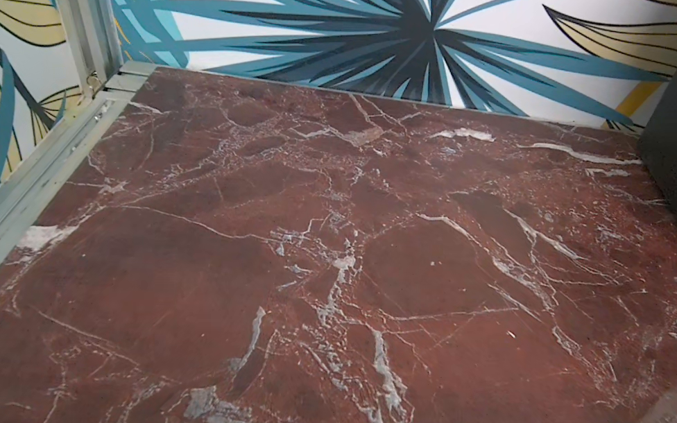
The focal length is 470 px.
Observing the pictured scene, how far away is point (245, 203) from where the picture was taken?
1.032 ft

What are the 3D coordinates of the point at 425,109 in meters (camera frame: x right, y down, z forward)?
(0.079, -0.087, 0.426)

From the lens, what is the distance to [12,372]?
218 millimetres

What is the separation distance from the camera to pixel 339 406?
0.223 m

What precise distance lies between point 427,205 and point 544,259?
0.083m

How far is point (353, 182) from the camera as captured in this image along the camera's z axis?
0.343m

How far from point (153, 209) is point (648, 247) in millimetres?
336

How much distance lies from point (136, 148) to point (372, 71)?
9.07 inches

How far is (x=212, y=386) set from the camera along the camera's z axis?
22.3cm

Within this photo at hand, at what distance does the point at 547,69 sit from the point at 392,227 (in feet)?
0.800

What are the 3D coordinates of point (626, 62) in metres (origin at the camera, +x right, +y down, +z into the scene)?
(0.263, -0.128, 0.431)

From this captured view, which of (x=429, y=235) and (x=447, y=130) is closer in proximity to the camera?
(x=429, y=235)

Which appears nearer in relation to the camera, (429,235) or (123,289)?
(123,289)

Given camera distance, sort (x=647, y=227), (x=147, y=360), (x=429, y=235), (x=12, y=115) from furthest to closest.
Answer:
1. (x=12, y=115)
2. (x=647, y=227)
3. (x=429, y=235)
4. (x=147, y=360)

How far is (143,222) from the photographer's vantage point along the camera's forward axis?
0.962 feet

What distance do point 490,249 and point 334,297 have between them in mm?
112

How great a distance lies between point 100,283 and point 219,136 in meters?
0.147

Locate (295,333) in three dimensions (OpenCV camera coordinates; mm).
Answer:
(-23, 61, 249)

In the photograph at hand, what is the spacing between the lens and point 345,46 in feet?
1.458

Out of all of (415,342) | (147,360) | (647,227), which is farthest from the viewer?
(647,227)

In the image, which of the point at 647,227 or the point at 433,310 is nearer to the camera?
the point at 433,310

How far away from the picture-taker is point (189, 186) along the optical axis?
32.1cm

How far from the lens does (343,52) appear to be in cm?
44.8
